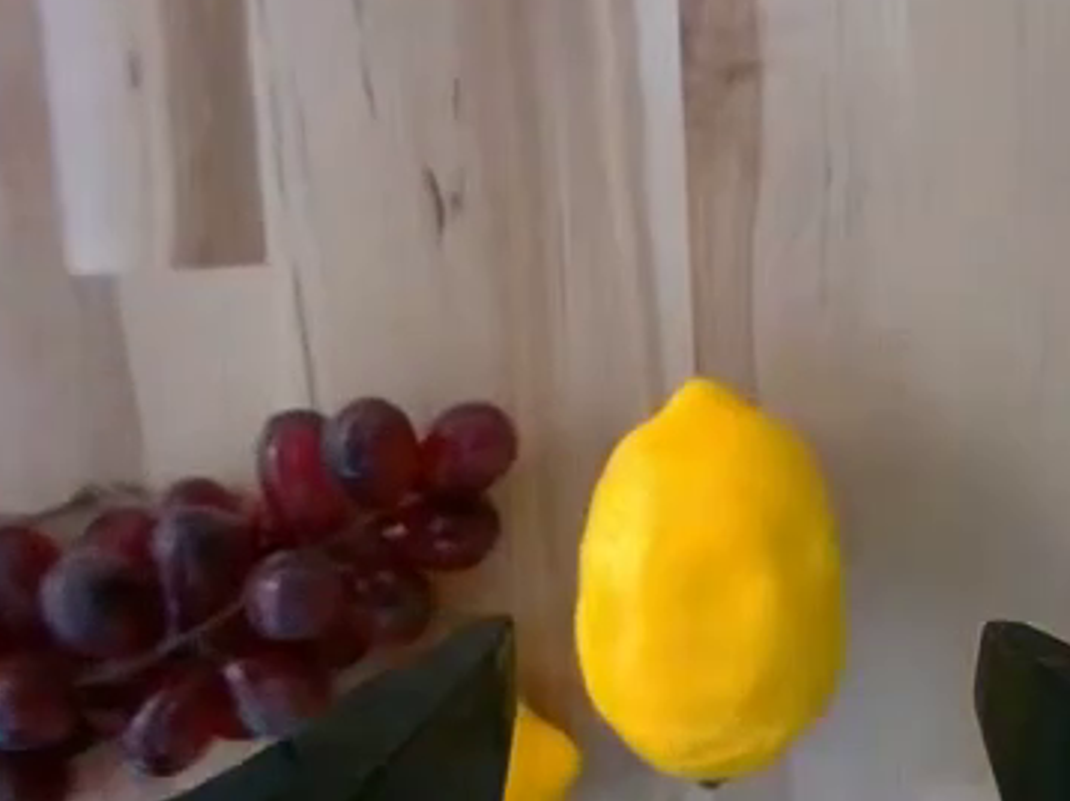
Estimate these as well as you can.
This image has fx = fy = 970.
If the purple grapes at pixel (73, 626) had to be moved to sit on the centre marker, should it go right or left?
right

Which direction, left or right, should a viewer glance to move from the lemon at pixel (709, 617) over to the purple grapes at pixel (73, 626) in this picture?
left

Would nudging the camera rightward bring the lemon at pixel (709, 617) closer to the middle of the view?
yes

